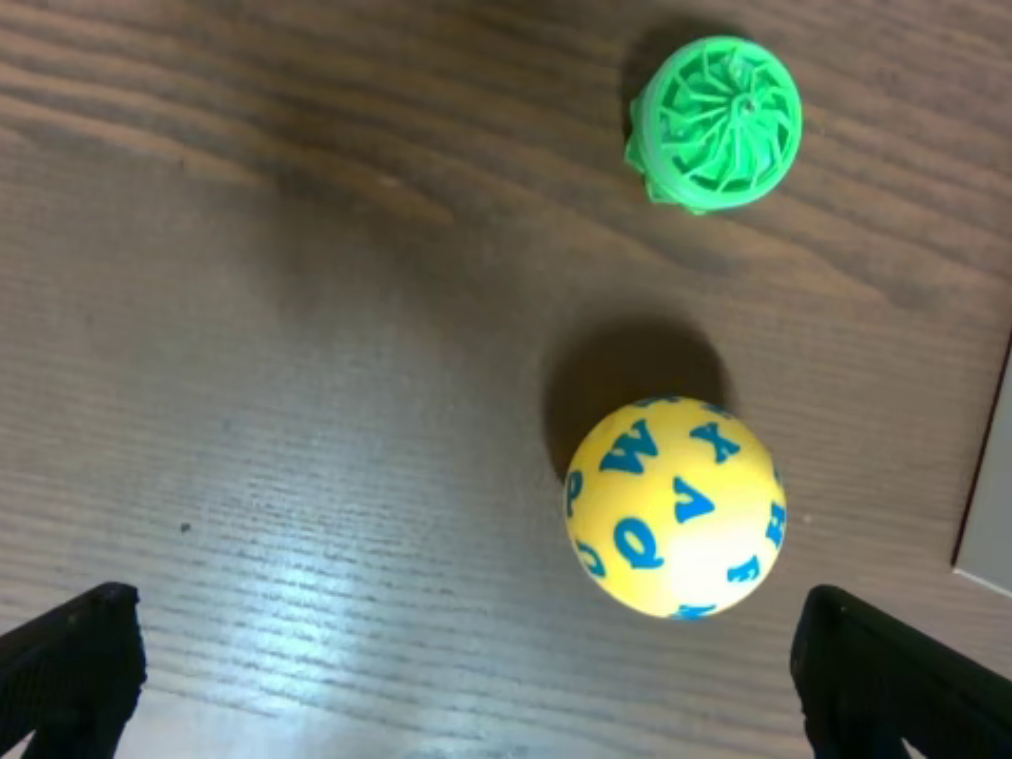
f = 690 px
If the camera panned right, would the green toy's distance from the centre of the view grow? no
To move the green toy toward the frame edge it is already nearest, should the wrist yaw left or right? left
